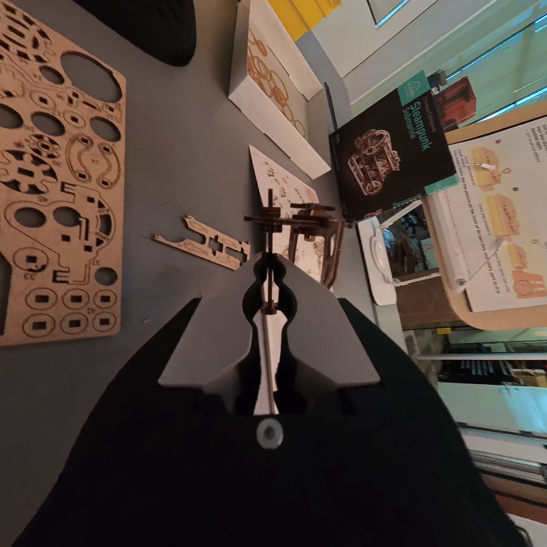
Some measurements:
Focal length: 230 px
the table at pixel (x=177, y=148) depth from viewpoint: 19 cm
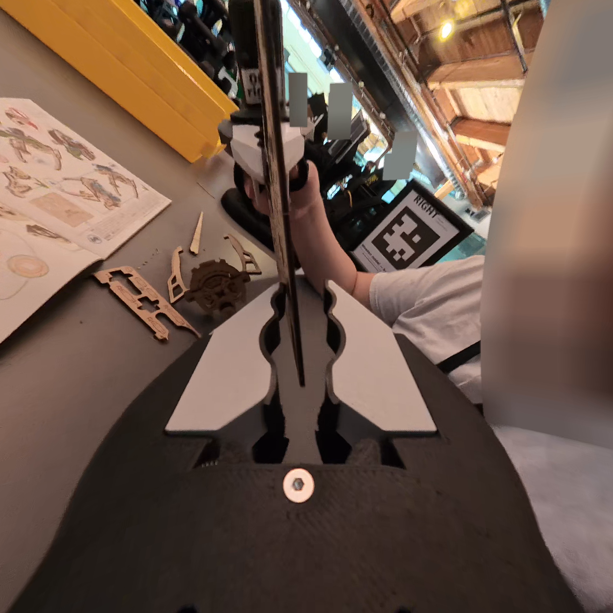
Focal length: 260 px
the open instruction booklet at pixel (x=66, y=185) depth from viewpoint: 21 cm
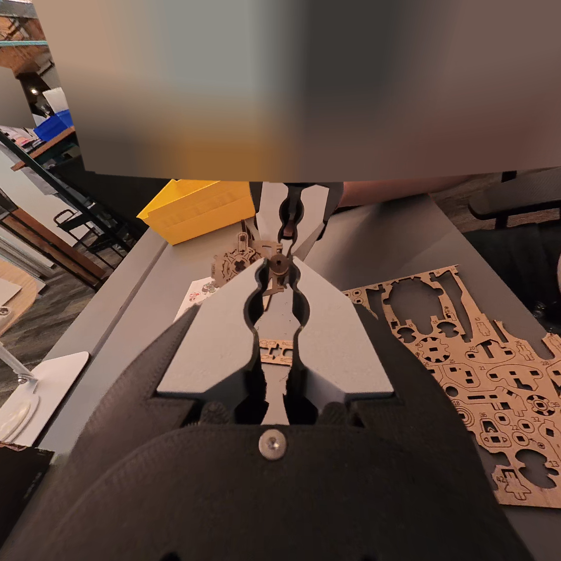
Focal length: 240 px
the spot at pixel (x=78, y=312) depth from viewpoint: 241 cm
